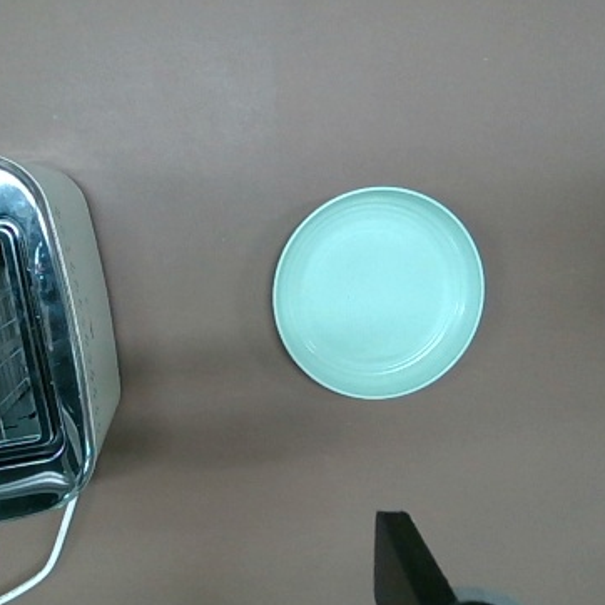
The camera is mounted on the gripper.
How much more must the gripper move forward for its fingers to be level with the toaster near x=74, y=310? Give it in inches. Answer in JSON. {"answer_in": 10.8}
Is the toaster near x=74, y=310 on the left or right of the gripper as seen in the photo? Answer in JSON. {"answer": "left"}
